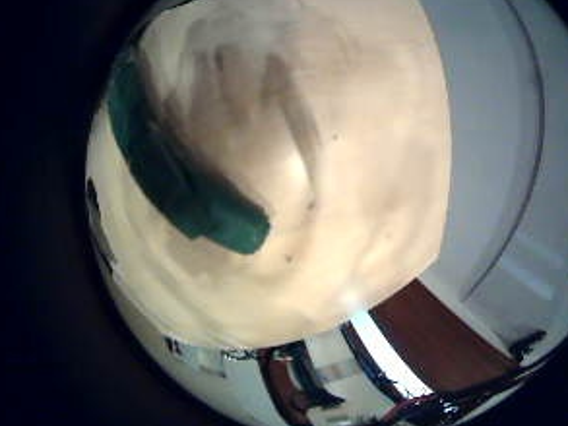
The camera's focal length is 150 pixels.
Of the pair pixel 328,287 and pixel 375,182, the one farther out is pixel 328,287.
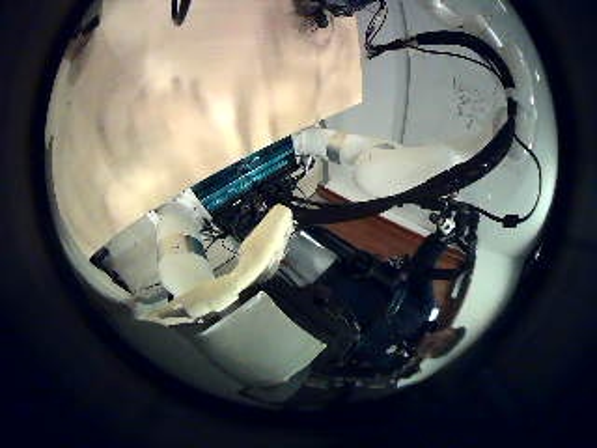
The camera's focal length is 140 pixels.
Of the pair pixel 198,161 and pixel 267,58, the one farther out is pixel 267,58.
